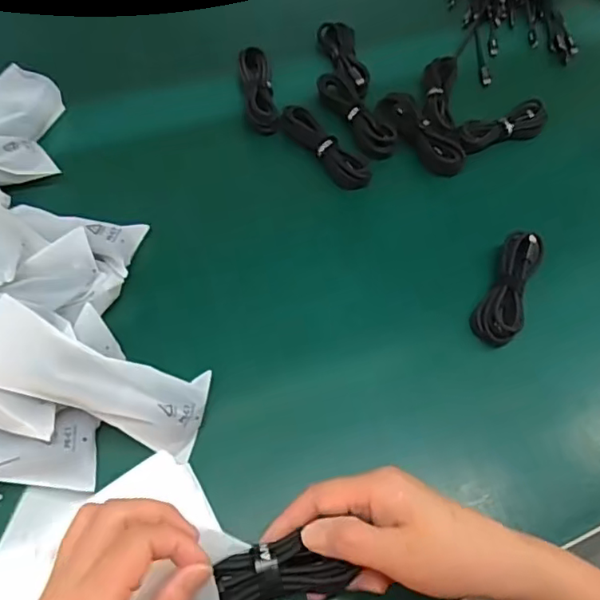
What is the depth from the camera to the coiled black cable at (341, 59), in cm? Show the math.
Opposite edges: (334, 22), (362, 98)
Real size parallel to the image plane ≈ 8.7 cm
Size in pixels = √((362 - 334)² + (98 - 22)²) = 81 px
Focal length ≈ 550 px
Distance = focal length × real size / size in pixels = 550 × 8.7 / 81 = 59.1 cm
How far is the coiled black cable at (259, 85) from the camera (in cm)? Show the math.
Opposite edges: (247, 47), (266, 135)
Real size parallel to the image plane ≈ 9.1 cm
Size in pixels = √((266 - 247)² + (135 - 47)²) = 90 px
Distance = focal length × real size / size in pixels = 550 × 9.1 / 90 = 55.6 cm
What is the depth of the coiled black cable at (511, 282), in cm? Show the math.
Opposite edges: (536, 233), (486, 344)
Real size parallel to the image plane ≈ 10.1 cm
Size in pixels = √((536 - 486)² + (344 - 233)²) = 122 px
Distance = focal length × real size / size in pixels = 550 × 10.1 / 122 = 45.5 cm
